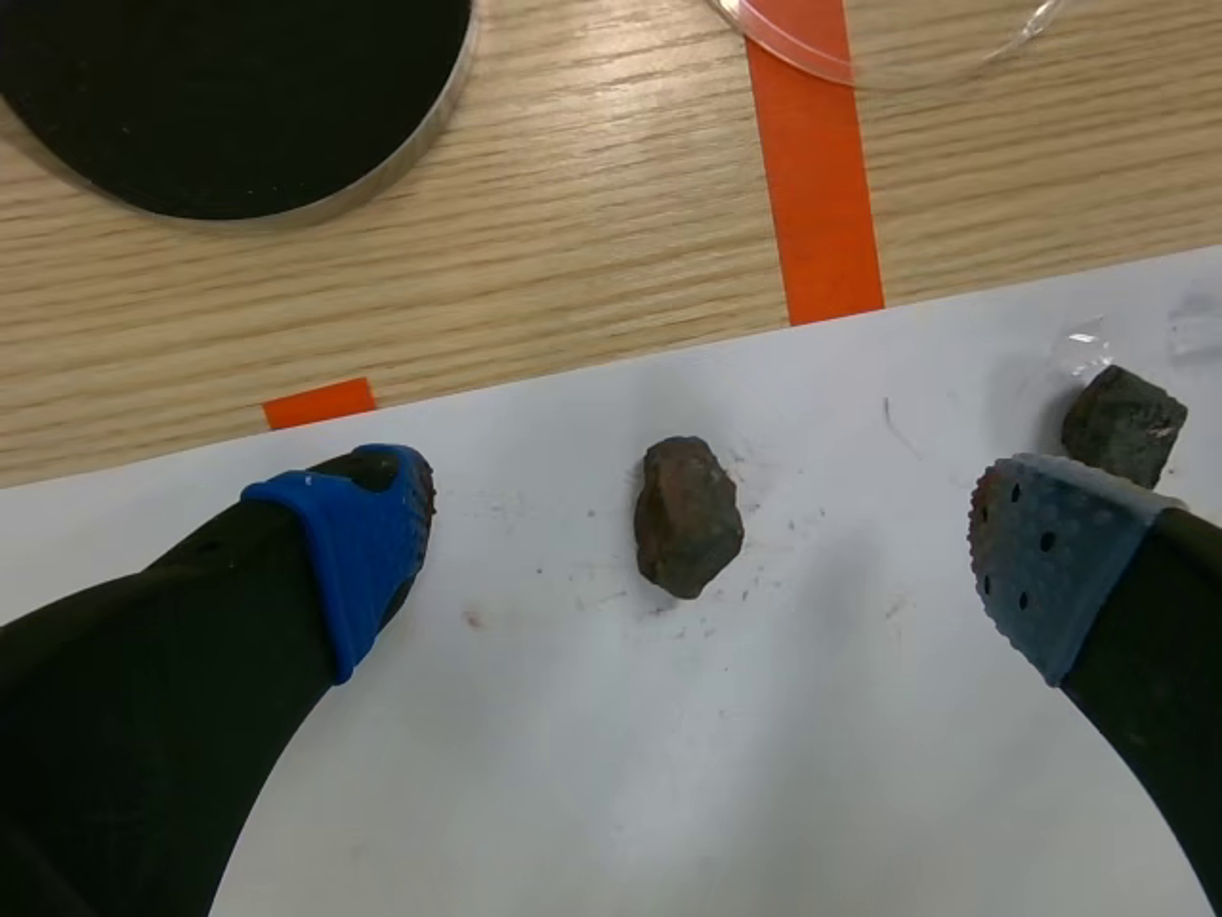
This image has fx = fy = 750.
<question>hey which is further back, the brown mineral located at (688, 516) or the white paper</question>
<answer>The white paper</answer>
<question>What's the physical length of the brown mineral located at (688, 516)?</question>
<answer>1.2 inches</answer>
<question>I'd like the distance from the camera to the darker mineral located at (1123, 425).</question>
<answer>5.6 inches</answer>
